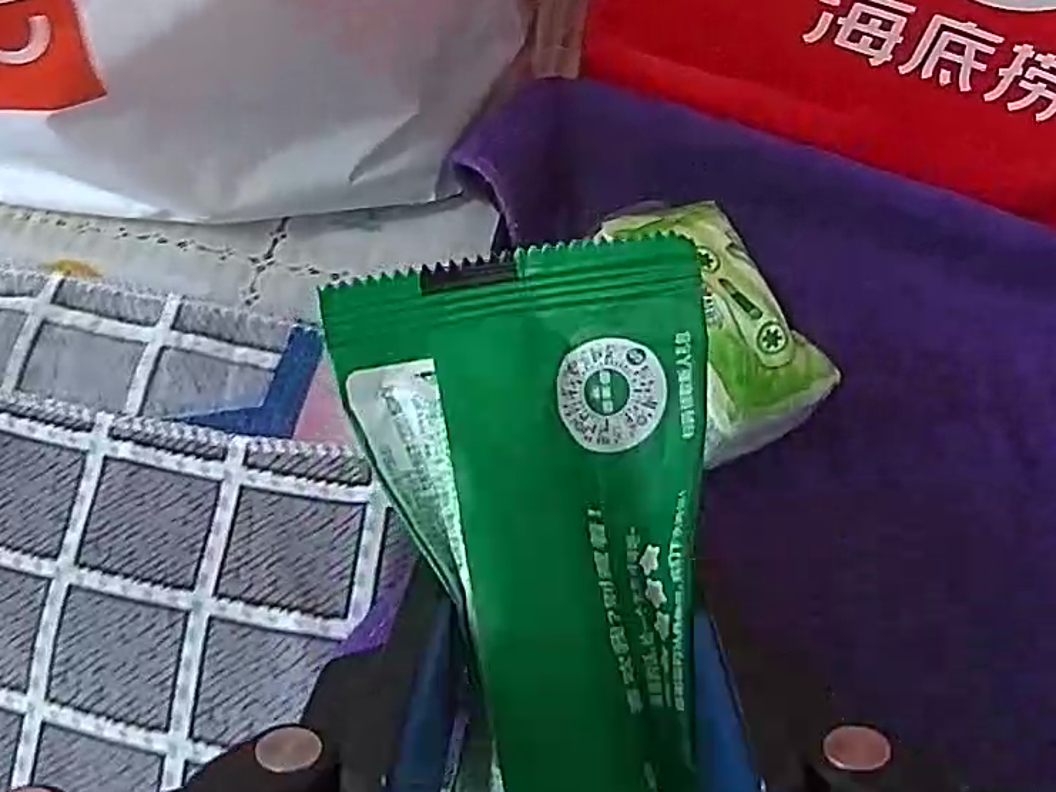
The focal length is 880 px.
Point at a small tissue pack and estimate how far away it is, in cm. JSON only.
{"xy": [733, 341], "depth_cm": 24.3}
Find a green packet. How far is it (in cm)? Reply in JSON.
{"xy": [570, 598], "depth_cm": 9.9}
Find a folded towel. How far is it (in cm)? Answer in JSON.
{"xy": [981, 557], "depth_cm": 25.8}
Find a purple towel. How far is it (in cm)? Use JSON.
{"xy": [1009, 457], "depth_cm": 27.9}
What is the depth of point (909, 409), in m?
0.282
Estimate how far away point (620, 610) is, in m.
0.099
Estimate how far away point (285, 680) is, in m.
0.207
